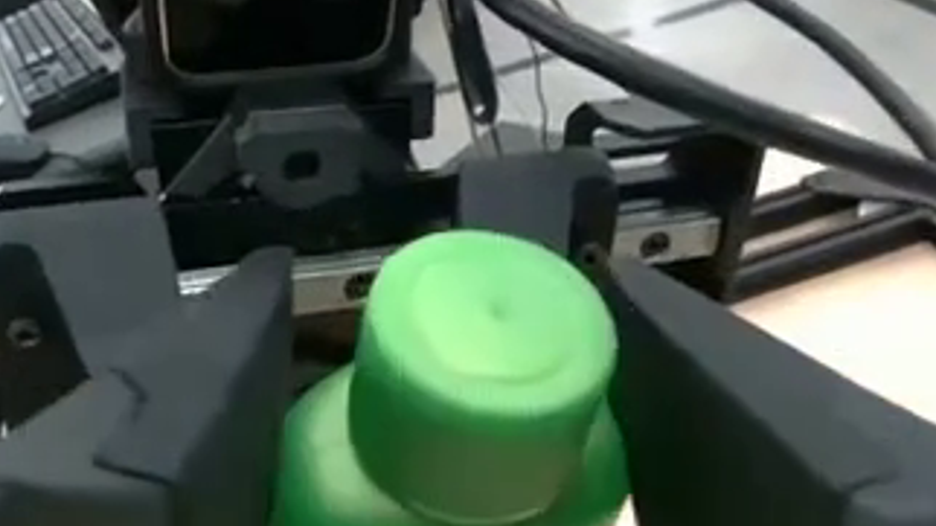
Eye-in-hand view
Q1. Tell me if the green bottle is up or down from the green cap @ (486,326) in this photo.
A1. Down.

Q2. The gripper's maximum opening is 2 in. Is the green cap @ (486,326) too wide to go between the fingers? Answer yes or no.
A2. No.

